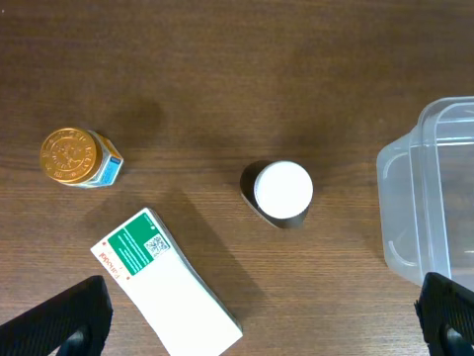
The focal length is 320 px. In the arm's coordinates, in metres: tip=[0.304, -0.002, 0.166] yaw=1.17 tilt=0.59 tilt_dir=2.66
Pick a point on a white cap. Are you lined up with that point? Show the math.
White cap: pixel (282, 187)
Spot straight below the gripper: (255, 246)
Error right in the image ≈ 0.012 m
Error up in the image ≈ 0.038 m
Image right, in the arm's axes = (cos(yaw), sin(yaw)) = (cos(1.17), sin(1.17)) = (0.390, 0.921)
Image up, in the arm's axes = (-sin(yaw), cos(yaw)) = (-0.921, 0.390)
Move = error right × image right + error up × image up = 0.012 × (0.390, 0.921) + 0.038 × (-0.921, 0.390) = (-0.030, 0.026) m
Target = tip + move = (0.304, -0.002) + (-0.030, 0.026) = (0.274, 0.024) m
Length of the move = √((-0.030)² + 0.026²) = 0.040 m
Lined up (within 0.02 m)? 0.040 ≥ 0.02, so no
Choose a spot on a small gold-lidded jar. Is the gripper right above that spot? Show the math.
Small gold-lidded jar: pixel (81, 158)
Spot straight below the gripper: (255, 246)
Error right in the image ≈ -0.121 m
Error up in the image ≈ 0.062 m
Image right, in the arm's axes = (cos(yaw), sin(yaw)) = (cos(1.17), sin(1.17)) = (0.390, 0.921)
Image up, in the arm's axes = (-sin(yaw), cos(yaw)) = (-0.921, 0.390)
Move = error right × image right + error up × image up = -0.121 × (0.390, 0.921) + 0.062 × (-0.921, 0.390) = (-0.104, -0.087) m
Target = tip + move = (0.304, -0.002) + (-0.104, -0.087) = (0.200, -0.089) m
Length of the move = √((-0.104)² + (-0.087)²) = 0.136 m
Lined up (within 0.02 m)? 0.136 ≥ 0.02, so no
